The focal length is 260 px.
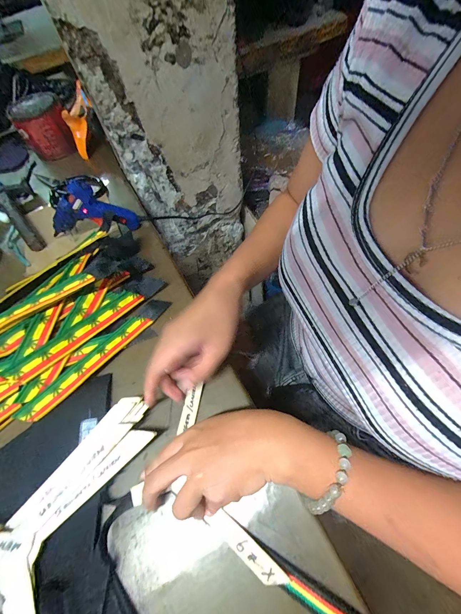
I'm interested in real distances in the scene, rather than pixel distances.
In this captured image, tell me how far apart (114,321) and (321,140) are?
323 millimetres

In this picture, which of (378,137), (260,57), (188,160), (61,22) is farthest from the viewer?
(260,57)

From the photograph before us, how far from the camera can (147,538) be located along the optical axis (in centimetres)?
24.6

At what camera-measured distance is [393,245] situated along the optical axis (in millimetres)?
160

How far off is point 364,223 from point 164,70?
0.347 meters

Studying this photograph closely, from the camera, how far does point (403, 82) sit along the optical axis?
154mm

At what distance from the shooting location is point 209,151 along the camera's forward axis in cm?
44.7

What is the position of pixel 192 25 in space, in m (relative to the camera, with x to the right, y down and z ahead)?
(-0.047, -0.341, 0.312)

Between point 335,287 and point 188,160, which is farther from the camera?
point 188,160

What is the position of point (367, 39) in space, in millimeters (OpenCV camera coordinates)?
(93, -183, 175)

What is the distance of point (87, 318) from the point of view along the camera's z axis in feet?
1.118

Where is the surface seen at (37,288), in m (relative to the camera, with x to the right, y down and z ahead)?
(-0.271, -0.025, 0.361)

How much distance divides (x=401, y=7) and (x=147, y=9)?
0.279 meters

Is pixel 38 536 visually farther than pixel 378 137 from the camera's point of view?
Yes

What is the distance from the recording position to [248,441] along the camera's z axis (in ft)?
0.679

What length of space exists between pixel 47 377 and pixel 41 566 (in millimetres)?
175

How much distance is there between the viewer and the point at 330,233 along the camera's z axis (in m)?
0.197

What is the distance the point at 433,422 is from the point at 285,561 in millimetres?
184

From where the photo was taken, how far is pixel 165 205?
529 millimetres

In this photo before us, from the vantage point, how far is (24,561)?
0.746 feet

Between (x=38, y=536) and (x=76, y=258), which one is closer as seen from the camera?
(x=38, y=536)

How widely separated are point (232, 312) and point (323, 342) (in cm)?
9.3

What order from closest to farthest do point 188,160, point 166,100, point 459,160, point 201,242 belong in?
point 459,160, point 166,100, point 188,160, point 201,242
